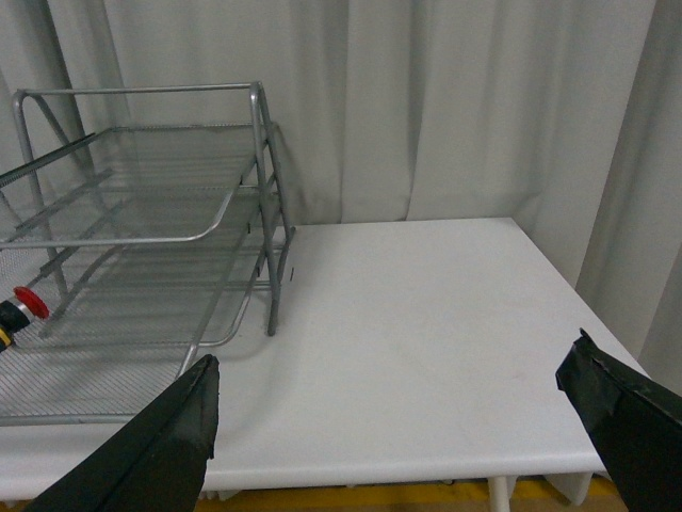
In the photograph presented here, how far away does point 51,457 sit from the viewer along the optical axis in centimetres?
38.6

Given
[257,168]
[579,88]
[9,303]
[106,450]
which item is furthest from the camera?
[579,88]

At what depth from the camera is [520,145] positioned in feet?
2.249

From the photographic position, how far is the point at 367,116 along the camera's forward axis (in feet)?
2.143

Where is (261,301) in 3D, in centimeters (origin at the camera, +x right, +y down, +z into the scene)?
(-10.8, 5.4, 57.3)

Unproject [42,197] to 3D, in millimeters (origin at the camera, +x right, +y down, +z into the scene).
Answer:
(-360, -76, 506)

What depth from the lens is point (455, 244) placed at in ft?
2.290

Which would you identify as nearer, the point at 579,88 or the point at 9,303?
the point at 9,303

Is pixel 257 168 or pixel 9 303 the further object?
pixel 257 168

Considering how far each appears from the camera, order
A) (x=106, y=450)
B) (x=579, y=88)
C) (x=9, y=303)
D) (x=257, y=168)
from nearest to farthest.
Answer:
(x=106, y=450), (x=9, y=303), (x=257, y=168), (x=579, y=88)

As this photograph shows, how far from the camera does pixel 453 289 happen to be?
0.591 metres

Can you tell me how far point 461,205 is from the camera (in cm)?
75.1

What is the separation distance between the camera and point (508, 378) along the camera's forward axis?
0.449 meters

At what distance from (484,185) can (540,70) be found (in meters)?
0.191

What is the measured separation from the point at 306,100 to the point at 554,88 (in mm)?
374

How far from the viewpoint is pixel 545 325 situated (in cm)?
52.2

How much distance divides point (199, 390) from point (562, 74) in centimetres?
70.9

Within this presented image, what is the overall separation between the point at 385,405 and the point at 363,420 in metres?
0.029

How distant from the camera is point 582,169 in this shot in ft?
2.244

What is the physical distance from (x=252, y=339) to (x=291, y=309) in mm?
70

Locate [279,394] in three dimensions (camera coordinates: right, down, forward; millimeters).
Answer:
(-64, 138, 439)

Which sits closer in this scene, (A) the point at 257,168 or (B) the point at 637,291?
(A) the point at 257,168

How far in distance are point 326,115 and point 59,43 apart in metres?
0.384
